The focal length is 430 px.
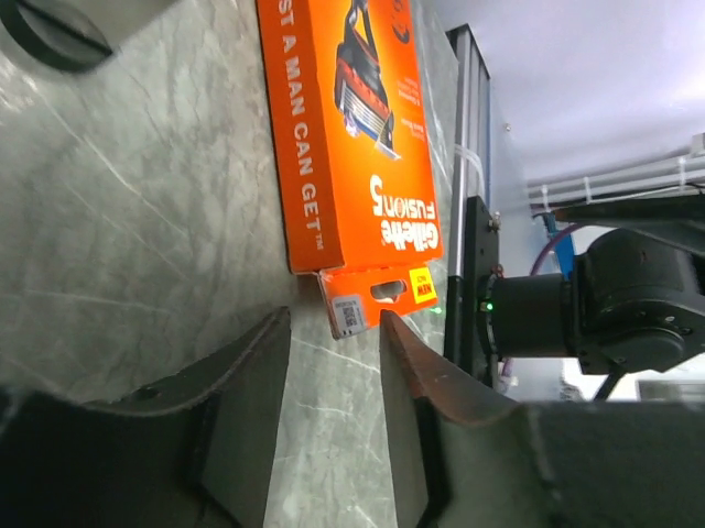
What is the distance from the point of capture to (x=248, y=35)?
0.159 meters

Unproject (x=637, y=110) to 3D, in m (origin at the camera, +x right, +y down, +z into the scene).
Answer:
(0.340, -0.186, 0.507)

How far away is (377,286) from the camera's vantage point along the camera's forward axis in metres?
0.185

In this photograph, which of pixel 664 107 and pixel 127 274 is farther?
pixel 664 107

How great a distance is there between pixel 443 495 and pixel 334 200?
109 millimetres

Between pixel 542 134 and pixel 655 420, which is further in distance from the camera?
pixel 542 134

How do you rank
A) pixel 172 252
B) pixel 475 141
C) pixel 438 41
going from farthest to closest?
pixel 475 141, pixel 438 41, pixel 172 252

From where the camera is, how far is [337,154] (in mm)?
156

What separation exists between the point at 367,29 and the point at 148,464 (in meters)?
0.191

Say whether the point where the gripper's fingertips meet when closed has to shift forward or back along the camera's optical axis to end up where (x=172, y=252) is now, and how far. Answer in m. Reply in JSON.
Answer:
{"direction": "back", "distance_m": 0.028}

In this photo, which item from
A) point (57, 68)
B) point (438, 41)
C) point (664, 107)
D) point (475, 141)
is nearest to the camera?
point (57, 68)

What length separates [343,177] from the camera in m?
0.157

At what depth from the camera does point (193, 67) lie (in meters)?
0.135

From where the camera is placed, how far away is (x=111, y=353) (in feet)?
0.342

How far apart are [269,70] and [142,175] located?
0.234 ft

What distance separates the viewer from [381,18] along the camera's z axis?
0.204 metres

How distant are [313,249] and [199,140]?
2.04 inches

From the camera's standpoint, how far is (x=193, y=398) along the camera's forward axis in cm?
7.2

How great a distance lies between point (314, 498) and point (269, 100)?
0.152 m

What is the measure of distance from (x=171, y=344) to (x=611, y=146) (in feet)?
2.042

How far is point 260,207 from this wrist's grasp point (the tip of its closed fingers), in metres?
0.047

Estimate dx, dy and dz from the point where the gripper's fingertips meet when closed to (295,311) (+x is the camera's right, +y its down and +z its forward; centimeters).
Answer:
(-1.5, -0.1, 1.4)

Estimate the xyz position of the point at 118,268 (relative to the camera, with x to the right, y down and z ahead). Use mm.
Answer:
(-59, 1, 108)

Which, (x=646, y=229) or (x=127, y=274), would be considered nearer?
(x=127, y=274)

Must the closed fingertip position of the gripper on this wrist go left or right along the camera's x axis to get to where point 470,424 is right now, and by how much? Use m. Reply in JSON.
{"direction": "right", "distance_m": 0.018}

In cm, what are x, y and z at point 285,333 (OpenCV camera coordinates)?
(-2.1, 2.1, 13.6)

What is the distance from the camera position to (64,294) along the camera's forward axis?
9.7cm
